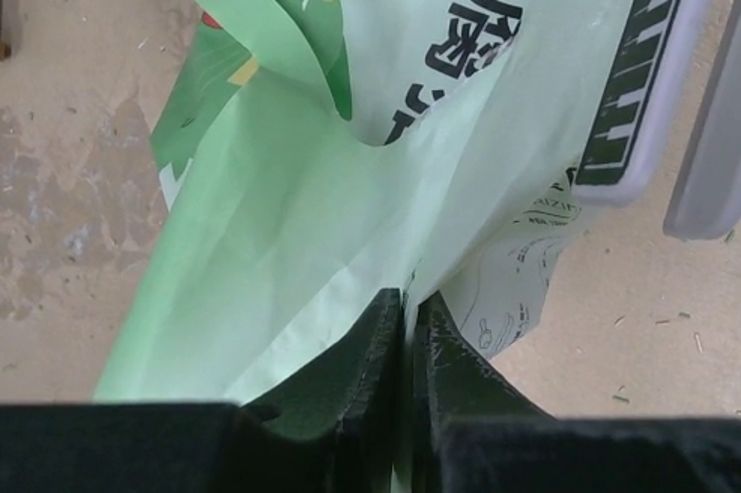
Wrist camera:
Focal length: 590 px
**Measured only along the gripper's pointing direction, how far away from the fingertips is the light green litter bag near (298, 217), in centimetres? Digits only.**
3.3

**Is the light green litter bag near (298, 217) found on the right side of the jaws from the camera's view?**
No.

